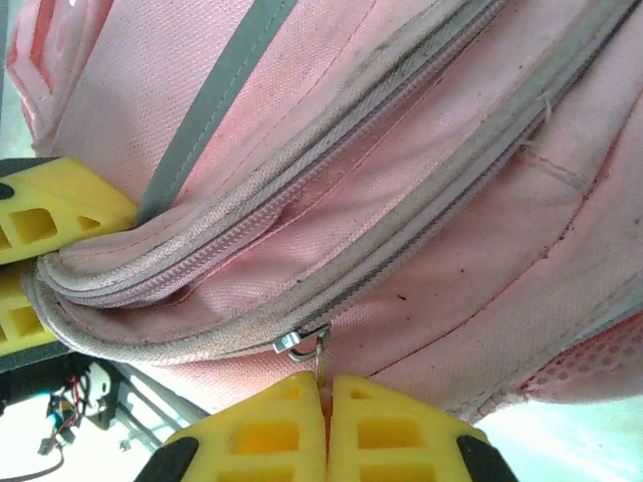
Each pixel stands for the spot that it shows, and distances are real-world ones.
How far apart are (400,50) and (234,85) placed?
2.03 inches

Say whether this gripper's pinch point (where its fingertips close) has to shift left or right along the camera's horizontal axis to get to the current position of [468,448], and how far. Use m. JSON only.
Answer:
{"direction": "right", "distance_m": 0.022}

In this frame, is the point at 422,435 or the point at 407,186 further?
the point at 407,186

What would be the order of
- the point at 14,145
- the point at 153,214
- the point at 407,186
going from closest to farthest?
the point at 407,186 → the point at 153,214 → the point at 14,145

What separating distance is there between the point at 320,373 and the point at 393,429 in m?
0.03

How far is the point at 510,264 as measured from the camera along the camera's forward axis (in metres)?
0.09

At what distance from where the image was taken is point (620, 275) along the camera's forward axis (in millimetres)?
77

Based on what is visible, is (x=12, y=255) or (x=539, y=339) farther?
(x=12, y=255)

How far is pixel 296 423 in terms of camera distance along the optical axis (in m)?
0.07

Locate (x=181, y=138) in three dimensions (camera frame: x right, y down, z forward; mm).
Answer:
(-45, -35, 127)

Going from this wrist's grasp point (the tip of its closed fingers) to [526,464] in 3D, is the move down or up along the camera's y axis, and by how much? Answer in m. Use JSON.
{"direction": "down", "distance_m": 0.072}

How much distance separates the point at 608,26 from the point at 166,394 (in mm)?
378

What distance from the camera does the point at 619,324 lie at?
0.268 ft

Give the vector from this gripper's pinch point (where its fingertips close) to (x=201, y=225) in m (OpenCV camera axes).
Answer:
(-0.032, -0.040, 0.009)

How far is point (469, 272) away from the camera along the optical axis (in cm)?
8.9

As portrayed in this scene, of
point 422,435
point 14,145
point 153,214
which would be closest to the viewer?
point 422,435

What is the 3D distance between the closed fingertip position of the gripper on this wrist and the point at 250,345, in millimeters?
21

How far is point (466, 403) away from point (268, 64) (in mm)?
103

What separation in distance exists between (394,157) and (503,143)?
0.082 feet

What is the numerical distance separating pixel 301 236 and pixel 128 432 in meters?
0.39

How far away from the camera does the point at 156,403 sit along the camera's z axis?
0.36 m

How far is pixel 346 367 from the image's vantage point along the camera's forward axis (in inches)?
3.70

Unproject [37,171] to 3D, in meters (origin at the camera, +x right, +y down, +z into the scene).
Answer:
(-0.091, -0.024, 0.125)

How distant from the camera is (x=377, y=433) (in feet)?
0.24

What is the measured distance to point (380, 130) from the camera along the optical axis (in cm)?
9.8

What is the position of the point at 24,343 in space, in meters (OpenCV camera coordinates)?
(-0.100, 0.033, 0.131)
